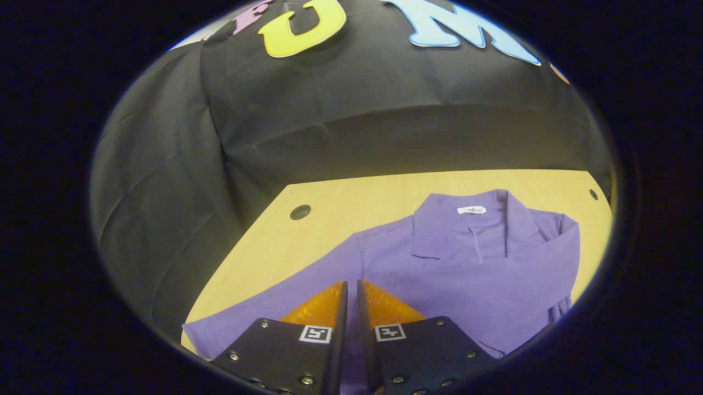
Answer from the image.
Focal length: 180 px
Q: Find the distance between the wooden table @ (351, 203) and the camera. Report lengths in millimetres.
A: approx. 369 millimetres
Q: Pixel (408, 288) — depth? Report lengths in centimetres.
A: approx. 17.5 centimetres
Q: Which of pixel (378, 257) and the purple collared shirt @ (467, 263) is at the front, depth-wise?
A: the purple collared shirt @ (467, 263)
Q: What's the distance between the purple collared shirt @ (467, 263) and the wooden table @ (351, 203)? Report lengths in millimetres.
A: approx. 258 millimetres
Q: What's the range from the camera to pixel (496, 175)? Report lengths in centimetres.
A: approx. 30.8 centimetres
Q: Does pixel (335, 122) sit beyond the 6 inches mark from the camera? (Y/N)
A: Y
